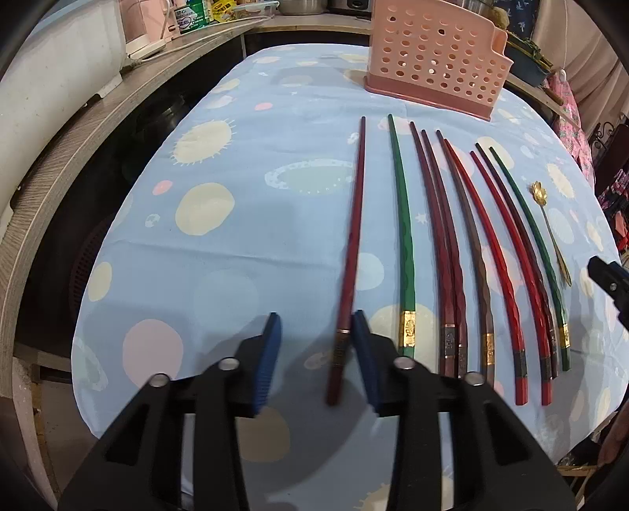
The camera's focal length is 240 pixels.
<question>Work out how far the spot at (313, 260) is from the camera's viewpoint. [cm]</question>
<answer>~14.3 cm</answer>
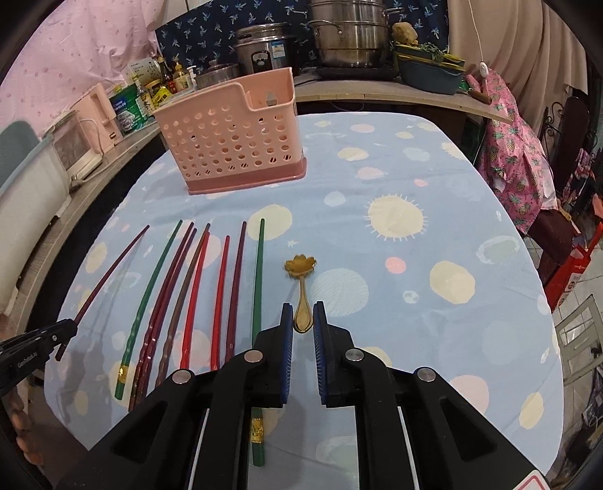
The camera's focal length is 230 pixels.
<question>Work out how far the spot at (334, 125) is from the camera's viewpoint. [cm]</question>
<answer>~41.5 cm</answer>
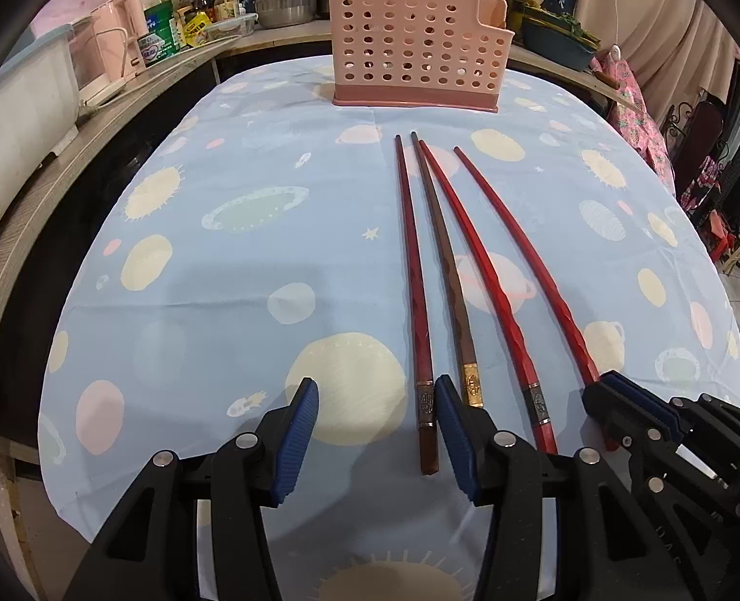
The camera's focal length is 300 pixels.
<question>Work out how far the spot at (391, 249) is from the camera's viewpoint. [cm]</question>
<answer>~16.4 cm</answer>
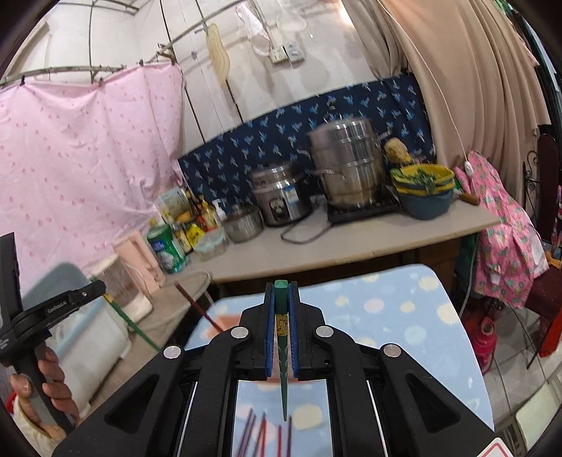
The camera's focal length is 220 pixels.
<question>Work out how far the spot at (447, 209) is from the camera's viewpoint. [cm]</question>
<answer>~60.6 cm</answer>
